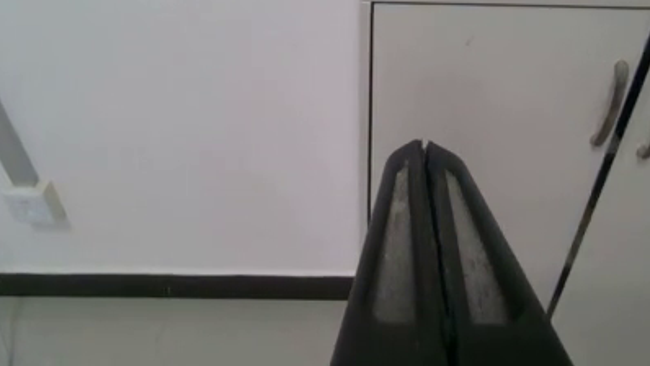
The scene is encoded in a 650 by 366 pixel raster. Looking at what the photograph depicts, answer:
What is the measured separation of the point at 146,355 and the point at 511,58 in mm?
954

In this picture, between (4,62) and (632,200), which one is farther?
(4,62)

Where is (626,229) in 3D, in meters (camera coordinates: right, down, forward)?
(0.373, 0.058, 0.621)

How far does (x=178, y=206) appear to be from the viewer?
1039mm

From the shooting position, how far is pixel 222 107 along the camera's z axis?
2.911ft

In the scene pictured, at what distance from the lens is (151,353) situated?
112.0 centimetres

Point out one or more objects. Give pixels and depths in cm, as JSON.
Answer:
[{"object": "cabinet", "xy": [515, 95], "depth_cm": 50.3}]

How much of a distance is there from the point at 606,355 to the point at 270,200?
0.64 meters

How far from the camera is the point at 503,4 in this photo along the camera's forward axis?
444mm

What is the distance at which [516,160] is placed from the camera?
0.56m

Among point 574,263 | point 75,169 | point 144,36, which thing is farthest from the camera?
point 75,169

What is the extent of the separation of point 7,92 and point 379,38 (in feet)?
2.29

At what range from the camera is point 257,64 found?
0.83 meters

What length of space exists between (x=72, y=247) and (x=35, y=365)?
0.804 ft

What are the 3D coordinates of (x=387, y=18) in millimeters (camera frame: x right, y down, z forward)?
(55, -141, 454)

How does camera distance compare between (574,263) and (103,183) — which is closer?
(574,263)

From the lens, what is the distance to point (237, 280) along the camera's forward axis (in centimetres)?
115.6

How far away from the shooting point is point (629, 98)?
507 mm
